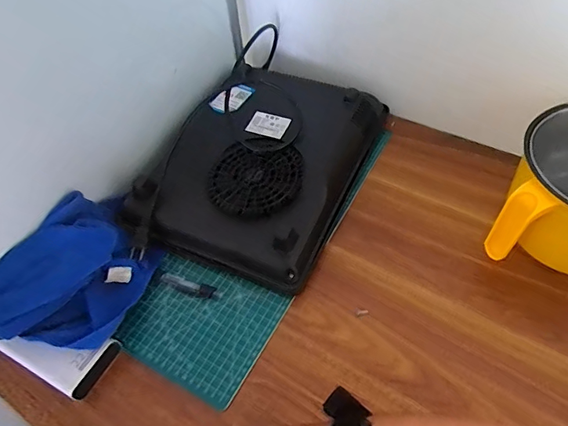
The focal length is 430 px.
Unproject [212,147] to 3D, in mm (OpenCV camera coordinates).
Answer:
(-96, -89, 594)

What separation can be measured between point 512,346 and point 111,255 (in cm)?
47.3

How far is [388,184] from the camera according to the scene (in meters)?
0.602

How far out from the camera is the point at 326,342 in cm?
47.9

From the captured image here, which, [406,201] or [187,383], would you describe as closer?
[187,383]

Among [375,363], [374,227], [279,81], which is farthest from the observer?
[279,81]

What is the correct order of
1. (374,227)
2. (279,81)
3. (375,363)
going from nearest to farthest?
(375,363), (374,227), (279,81)

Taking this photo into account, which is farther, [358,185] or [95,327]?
[358,185]

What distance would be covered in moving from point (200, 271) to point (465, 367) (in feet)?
1.084

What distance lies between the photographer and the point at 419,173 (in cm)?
60.9

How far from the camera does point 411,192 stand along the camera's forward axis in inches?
23.34

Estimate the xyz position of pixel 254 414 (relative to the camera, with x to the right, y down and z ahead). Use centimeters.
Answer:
(-2.9, 20.7, 45.1)

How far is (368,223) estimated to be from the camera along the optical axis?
56.5 cm

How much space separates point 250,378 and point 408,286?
0.206 metres

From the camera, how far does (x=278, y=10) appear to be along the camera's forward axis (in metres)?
0.670

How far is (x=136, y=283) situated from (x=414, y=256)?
0.342 m

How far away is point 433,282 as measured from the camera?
0.499 meters

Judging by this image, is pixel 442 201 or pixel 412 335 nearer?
pixel 412 335

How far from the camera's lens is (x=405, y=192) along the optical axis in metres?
0.594

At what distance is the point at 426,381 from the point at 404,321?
0.066 m

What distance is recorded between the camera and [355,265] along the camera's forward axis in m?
0.524

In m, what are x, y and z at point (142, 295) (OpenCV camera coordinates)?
(-0.170, 0.099, 0.541)

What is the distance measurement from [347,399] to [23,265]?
416 mm
